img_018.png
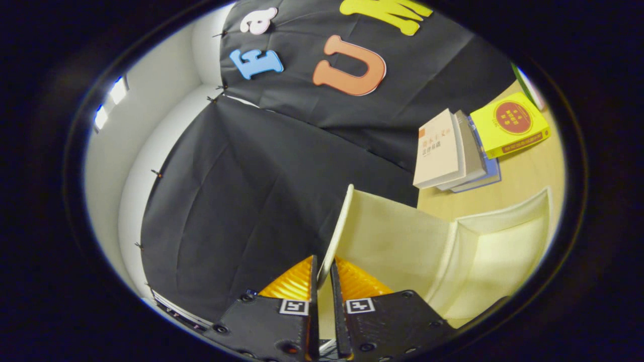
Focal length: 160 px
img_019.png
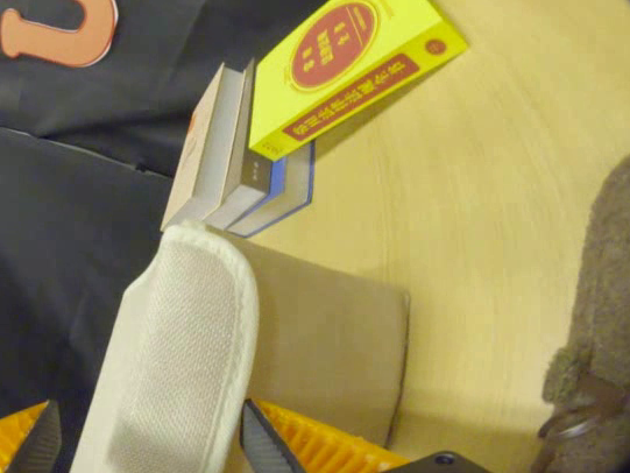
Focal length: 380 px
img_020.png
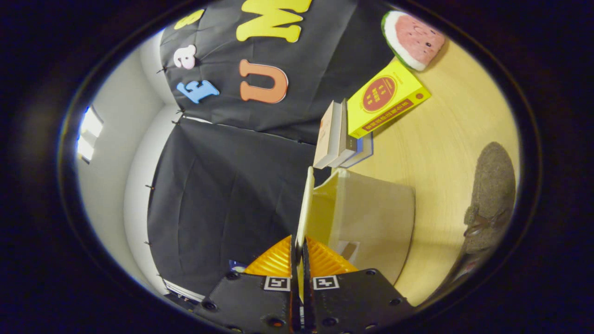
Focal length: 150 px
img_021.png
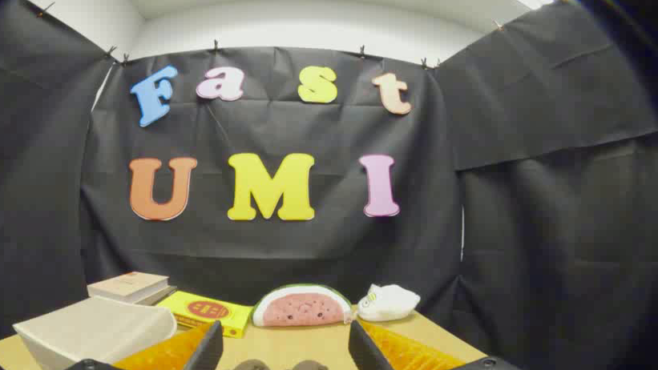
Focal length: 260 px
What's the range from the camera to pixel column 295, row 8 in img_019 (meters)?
0.567 meters
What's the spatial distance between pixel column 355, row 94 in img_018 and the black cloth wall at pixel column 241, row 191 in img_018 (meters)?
0.838 meters
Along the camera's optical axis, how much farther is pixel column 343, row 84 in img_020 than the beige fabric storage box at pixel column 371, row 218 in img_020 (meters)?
0.414 meters
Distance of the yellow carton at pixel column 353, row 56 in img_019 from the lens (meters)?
0.315 meters
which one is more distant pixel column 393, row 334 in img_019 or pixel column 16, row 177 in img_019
pixel column 16, row 177 in img_019
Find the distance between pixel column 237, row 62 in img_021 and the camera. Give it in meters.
1.113 meters
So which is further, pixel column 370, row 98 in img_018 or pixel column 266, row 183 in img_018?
pixel column 266, row 183 in img_018
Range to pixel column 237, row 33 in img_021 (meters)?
1.163 meters
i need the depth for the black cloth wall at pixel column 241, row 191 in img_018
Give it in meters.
0.838 meters
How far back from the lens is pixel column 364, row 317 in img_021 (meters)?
0.670 meters
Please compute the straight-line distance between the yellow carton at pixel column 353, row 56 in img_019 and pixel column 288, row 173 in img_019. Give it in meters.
0.168 meters
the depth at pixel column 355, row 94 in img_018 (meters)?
0.640 meters
